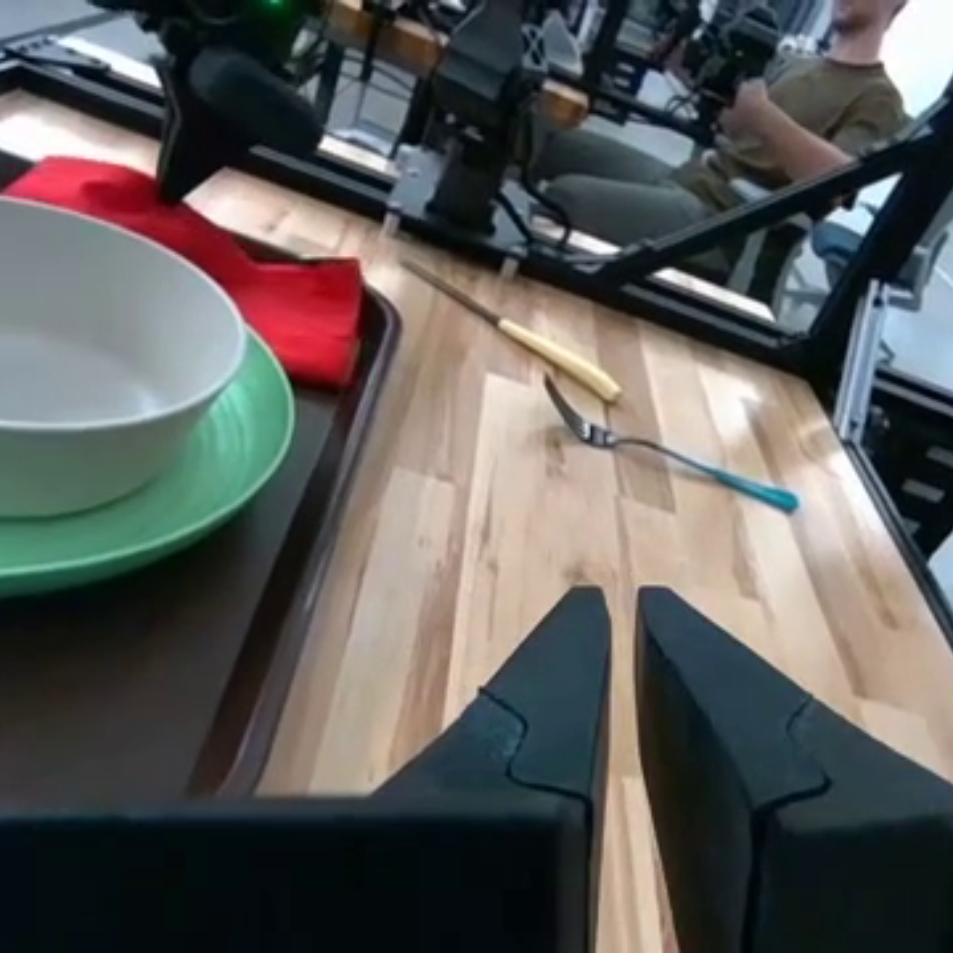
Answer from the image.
Forward gap along the tool axis between gripper tips and the white bowl seen at <1, 348>?
[A] 203 millimeters
[B] 401 millimeters
[C] 285 millimeters
[C]
can u tell if the white bowl seen at <1, 348> is left or right of gripper
[A] right
[B] left
[B]
